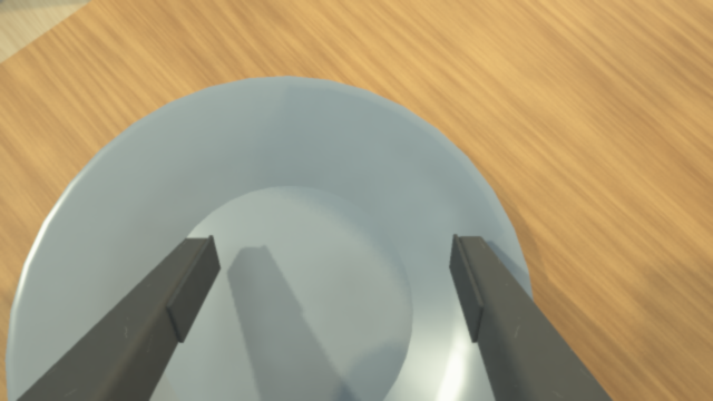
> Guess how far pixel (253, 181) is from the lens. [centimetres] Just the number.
13.9
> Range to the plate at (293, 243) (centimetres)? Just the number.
13.7
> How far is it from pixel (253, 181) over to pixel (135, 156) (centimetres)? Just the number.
3.9
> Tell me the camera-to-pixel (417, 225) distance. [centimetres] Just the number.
13.4
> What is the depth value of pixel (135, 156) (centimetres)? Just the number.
12.7
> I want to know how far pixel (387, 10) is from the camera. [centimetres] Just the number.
16.2
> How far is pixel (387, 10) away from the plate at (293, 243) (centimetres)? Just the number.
10.5
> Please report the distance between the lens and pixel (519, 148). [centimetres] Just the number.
15.0
